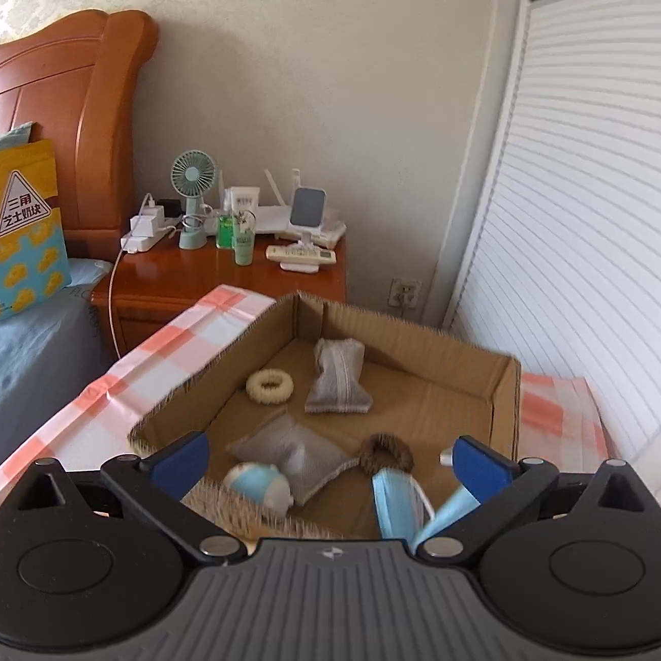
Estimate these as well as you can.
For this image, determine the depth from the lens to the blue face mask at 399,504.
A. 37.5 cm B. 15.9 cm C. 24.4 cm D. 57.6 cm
C

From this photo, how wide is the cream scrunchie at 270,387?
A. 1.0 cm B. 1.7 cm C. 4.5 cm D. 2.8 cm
C

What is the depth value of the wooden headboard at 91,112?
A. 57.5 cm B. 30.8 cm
A

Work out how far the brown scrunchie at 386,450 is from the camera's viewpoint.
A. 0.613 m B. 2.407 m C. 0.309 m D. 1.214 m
C

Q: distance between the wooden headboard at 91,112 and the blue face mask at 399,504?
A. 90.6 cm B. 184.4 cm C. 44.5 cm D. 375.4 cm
A

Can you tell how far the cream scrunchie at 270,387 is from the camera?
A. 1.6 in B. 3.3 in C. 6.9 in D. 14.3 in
D

